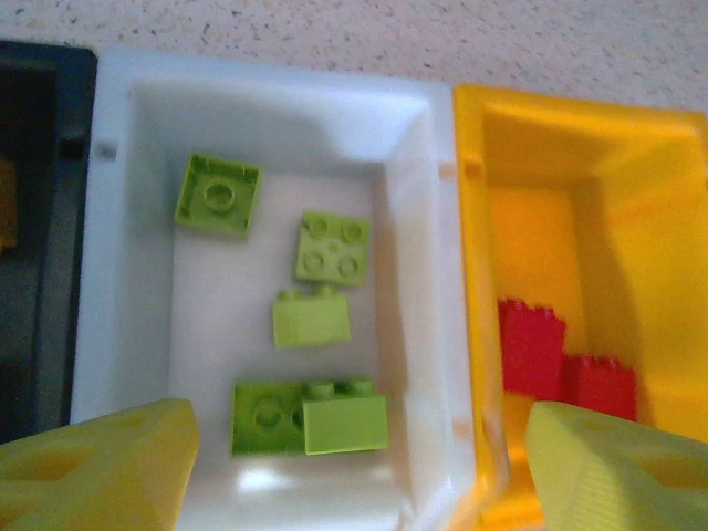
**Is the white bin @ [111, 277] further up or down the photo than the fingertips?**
The white bin @ [111, 277] is further up in the photo.

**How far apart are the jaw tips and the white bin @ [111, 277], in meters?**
The gap is 0.086m.

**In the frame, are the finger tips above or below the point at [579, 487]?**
The finger tips appear above the point at [579, 487] in the frame.

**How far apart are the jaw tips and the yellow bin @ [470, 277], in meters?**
The gap is 0.074m.

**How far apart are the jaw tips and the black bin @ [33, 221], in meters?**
The gap is 0.185m.

